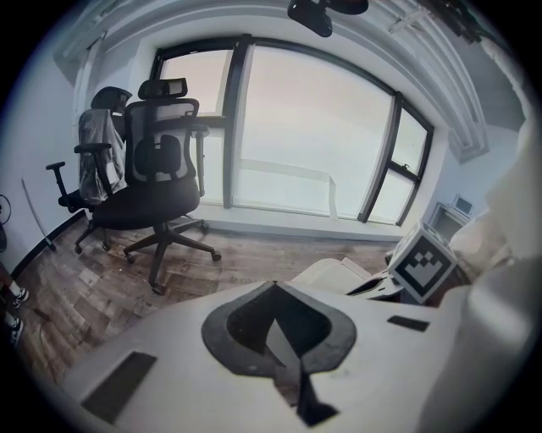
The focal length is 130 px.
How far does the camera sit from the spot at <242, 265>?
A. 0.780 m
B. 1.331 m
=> A
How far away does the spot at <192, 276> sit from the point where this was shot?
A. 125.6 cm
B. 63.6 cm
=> B
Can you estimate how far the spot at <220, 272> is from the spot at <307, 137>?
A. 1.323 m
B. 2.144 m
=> A
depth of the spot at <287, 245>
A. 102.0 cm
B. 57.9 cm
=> A
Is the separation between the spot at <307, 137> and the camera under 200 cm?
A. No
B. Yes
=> B
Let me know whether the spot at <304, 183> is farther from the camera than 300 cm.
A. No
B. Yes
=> A
